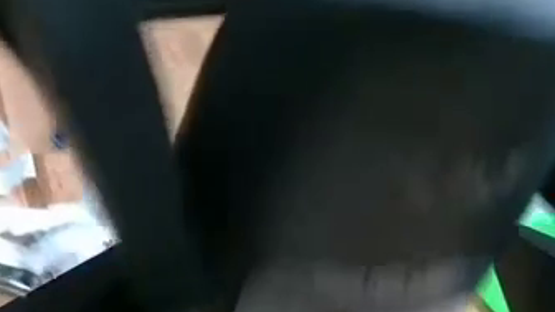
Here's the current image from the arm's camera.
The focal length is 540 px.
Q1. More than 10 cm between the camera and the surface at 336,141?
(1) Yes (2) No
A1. 2

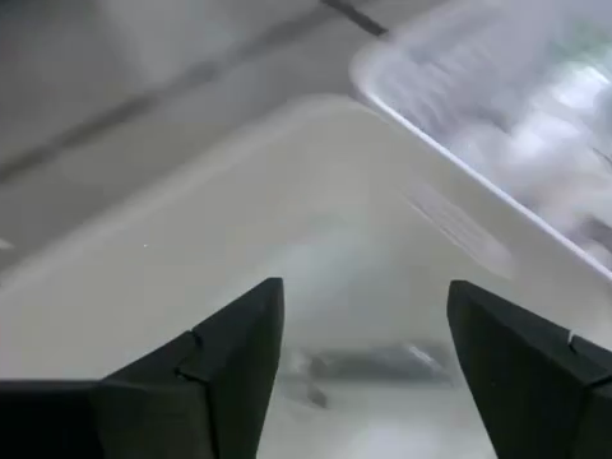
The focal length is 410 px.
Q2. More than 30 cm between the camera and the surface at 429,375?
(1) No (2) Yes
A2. 1

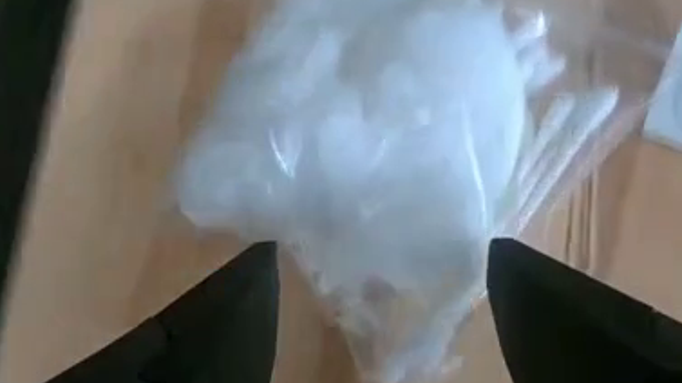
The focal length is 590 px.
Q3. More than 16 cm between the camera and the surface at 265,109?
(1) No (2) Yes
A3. 1

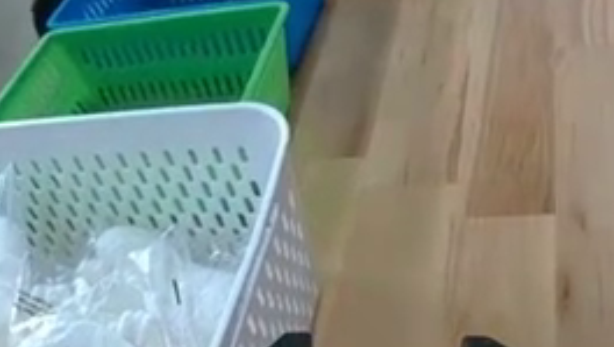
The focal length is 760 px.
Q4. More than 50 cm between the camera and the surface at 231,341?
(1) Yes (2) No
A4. 2

